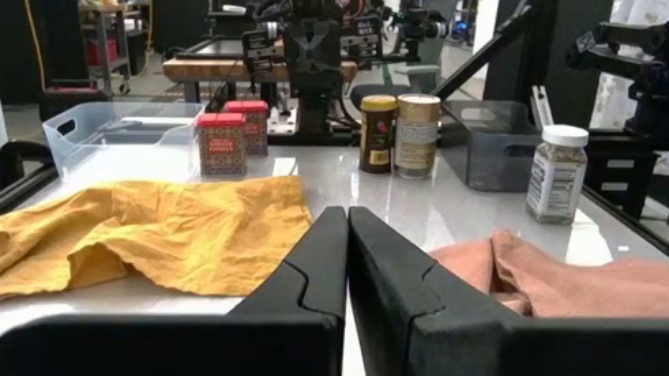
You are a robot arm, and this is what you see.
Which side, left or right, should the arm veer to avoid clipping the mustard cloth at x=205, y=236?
right
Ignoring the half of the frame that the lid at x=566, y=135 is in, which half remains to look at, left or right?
left
